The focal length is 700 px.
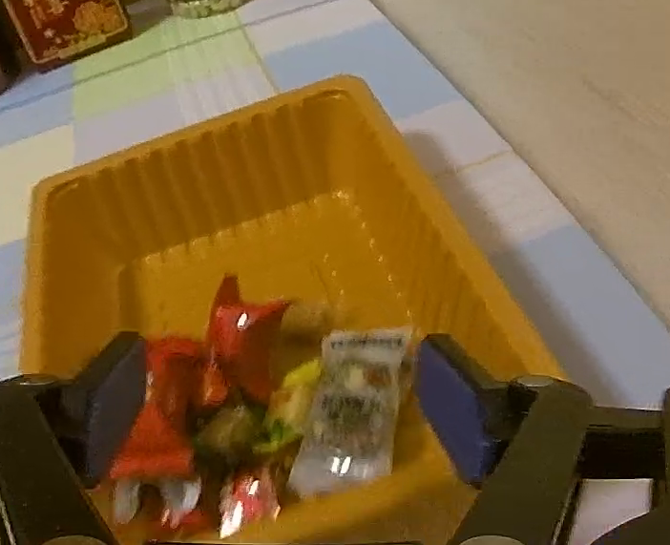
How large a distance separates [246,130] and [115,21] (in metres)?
0.332

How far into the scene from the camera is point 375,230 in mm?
411

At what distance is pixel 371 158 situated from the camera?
391 mm

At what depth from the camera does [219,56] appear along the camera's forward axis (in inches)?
24.24

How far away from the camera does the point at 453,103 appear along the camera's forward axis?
49.6cm

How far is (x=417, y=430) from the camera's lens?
31.8 cm

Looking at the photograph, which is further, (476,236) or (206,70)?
(206,70)

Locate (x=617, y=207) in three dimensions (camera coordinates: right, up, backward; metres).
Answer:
(0.147, 0.030, -0.350)

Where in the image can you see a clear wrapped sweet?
(353, 409)

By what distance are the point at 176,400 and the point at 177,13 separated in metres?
0.503

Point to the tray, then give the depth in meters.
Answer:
(485,281), 0.293 meters

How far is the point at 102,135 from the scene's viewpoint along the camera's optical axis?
0.565 m

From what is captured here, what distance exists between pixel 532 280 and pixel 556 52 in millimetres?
122

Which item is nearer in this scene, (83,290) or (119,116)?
(83,290)

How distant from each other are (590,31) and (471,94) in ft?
0.621

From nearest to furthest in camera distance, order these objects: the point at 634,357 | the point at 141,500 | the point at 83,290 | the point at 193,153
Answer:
the point at 141,500 < the point at 634,357 < the point at 83,290 < the point at 193,153

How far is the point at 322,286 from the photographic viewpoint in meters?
0.399

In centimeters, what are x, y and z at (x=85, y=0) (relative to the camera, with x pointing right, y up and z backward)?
(-24.4, 26.3, -63.1)

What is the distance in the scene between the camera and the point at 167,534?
29.2 cm
